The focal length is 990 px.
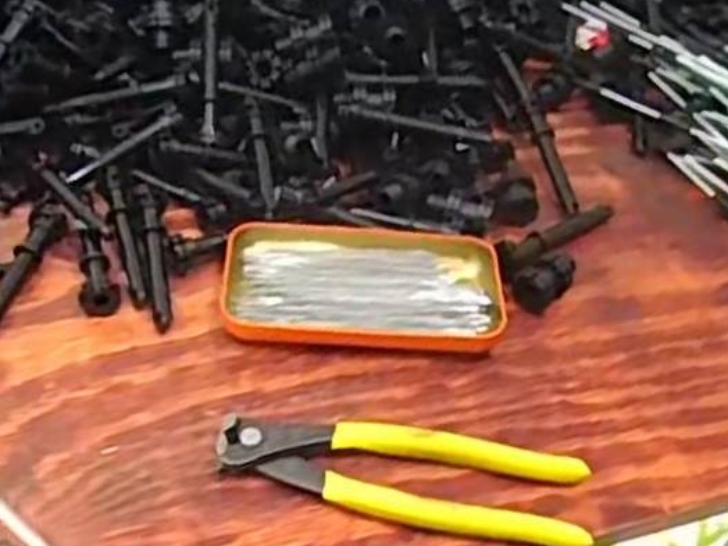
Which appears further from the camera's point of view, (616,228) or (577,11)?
(577,11)

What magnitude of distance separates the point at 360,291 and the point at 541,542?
0.540ft

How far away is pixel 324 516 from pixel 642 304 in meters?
0.225

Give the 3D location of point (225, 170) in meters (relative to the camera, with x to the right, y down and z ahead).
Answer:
(-0.078, -0.058, 0.564)

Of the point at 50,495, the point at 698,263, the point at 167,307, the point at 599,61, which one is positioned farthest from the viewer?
the point at 599,61

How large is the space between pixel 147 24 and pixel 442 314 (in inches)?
10.20

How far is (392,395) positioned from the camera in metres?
0.488

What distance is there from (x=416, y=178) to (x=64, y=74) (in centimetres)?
21.6

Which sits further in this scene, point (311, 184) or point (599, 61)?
point (599, 61)

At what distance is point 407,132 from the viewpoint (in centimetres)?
60.2

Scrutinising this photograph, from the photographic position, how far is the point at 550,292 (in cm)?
53.6

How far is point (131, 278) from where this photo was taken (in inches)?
20.43

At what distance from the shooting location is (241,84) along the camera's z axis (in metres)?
0.606

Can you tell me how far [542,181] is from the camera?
607 millimetres

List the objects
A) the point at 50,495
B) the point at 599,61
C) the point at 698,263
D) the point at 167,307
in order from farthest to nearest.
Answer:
the point at 599,61 → the point at 698,263 → the point at 167,307 → the point at 50,495

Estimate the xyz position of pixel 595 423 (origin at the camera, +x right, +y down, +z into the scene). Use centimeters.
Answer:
(11.4, 7.4, 49.1)

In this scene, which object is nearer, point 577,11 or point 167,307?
point 167,307

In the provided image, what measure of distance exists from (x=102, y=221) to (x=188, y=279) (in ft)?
0.203

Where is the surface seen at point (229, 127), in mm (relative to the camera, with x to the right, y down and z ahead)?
(-81, -88, 601)

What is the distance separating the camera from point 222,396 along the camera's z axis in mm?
478

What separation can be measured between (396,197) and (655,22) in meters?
0.287

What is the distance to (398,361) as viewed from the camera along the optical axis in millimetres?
504

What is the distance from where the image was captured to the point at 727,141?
628 millimetres
